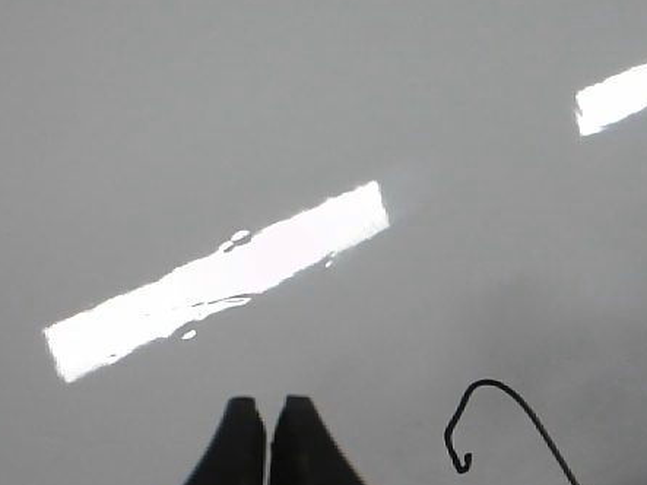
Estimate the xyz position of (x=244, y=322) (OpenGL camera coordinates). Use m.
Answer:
(-0.035, -0.036, -0.321)

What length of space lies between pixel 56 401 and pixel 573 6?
402mm

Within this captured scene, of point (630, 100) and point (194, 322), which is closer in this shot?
point (194, 322)

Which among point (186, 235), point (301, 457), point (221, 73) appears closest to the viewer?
point (301, 457)

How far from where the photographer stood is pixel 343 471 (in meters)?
0.091

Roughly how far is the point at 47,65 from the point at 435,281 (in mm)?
232

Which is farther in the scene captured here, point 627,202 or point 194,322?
point 627,202

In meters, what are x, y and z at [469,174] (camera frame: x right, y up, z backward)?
(0.078, 0.036, -0.393)

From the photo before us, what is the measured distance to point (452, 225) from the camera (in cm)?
37.2

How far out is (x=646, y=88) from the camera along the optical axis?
458mm

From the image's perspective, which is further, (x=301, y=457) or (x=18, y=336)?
(x=18, y=336)

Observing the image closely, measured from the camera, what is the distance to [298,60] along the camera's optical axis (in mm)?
413

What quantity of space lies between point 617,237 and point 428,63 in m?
0.143

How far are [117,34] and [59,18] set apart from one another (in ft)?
0.110

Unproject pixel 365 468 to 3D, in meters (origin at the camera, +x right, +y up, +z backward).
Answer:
(0.017, -0.093, -0.298)

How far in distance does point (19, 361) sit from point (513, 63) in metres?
0.326

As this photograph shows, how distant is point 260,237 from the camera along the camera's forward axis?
13.63 inches

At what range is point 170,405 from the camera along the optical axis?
0.970ft

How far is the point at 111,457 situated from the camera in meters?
0.280

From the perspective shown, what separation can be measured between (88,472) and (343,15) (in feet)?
0.983

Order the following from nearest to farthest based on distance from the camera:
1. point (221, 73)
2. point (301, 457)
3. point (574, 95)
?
point (301, 457), point (221, 73), point (574, 95)

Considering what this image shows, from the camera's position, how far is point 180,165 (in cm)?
35.9

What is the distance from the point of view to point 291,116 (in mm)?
390
